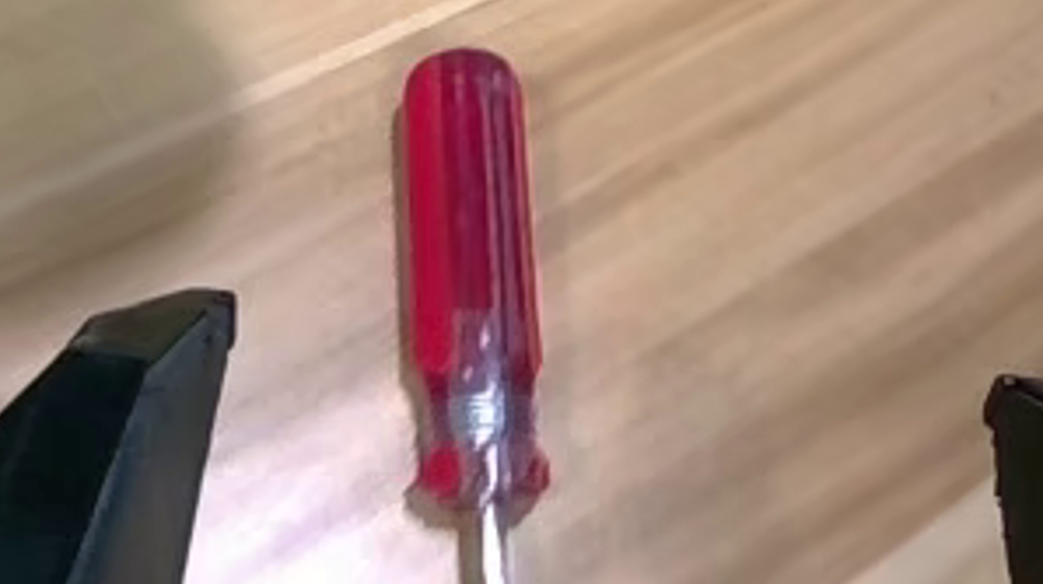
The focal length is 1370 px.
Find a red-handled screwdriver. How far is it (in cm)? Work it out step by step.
Location: (477, 340)
Edge pixels: (421, 425), (533, 418)
Apparent size = sqrt((533 - 421)^2 + (425 - 418)^2) = 112 px
Actual size: about 2.0 cm
Distance from the camera = focal length * actual size / apparent size = 1370 * 2.0 / 112 = 24.5 cm
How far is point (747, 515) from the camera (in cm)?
24.8
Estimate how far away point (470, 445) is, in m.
0.23
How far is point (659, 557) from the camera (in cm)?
24.2
